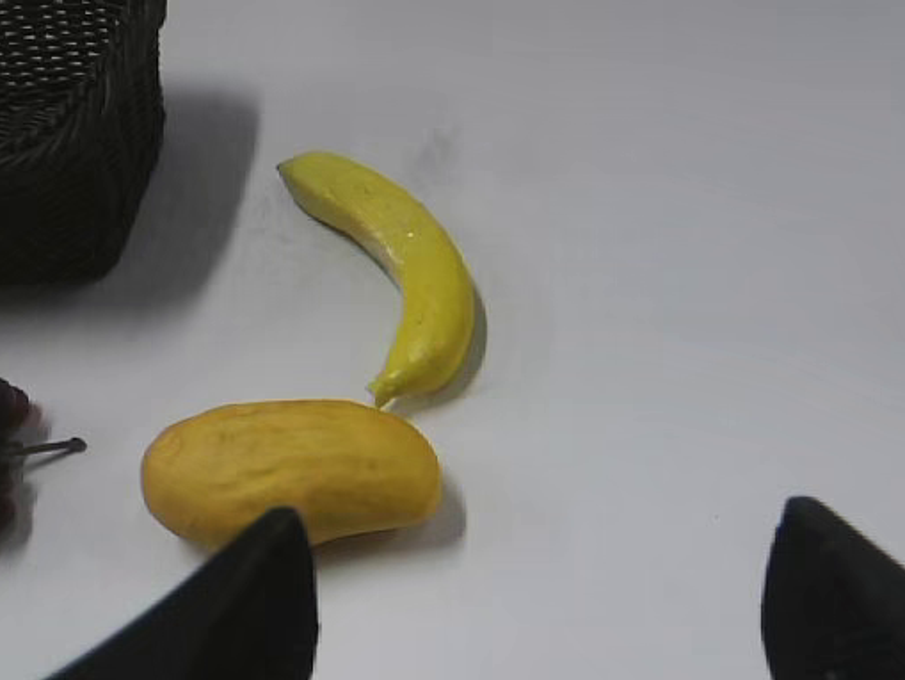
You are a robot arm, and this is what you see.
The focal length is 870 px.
Prompt: In the tool frame, what's the up-or-down component of the offset to the basket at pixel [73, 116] from the tool axis? I need it in cm.
Response: 2.8 cm up

Prompt: is the basket on the gripper's right side
True or false?
Response: False

Prompt: The basket — how far ahead of the fingertips along the approach axis? I need it in cm.
Response: ~28.1 cm

